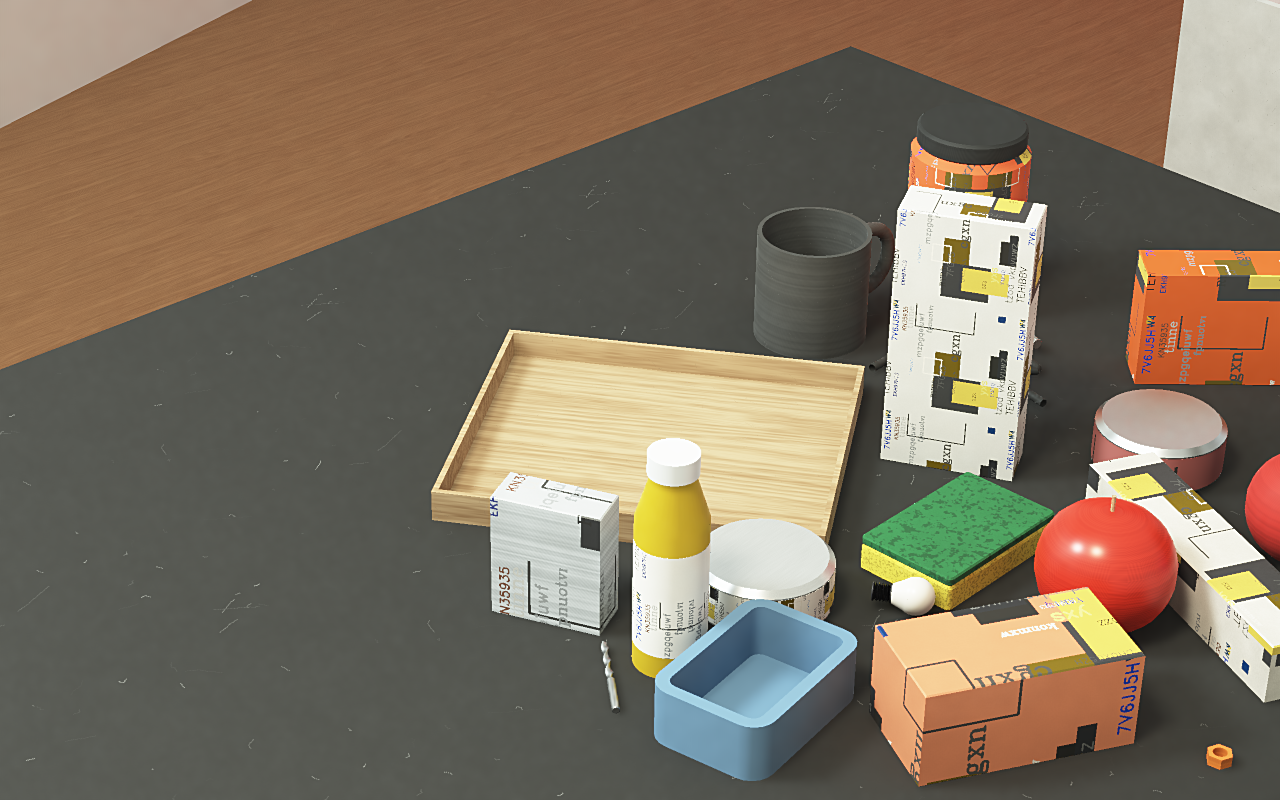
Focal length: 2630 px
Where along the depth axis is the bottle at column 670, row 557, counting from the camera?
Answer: I'd estimate 4.8 ft.
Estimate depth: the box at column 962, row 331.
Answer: 5.4 ft from the camera.
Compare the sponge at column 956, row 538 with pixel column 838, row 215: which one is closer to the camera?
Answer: the sponge at column 956, row 538
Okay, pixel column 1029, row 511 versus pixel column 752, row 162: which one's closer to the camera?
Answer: Pixel column 1029, row 511, I think.
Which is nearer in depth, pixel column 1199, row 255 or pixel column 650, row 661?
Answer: Pixel column 650, row 661, it seems.
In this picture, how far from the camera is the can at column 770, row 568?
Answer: Estimated at 5.1 ft.
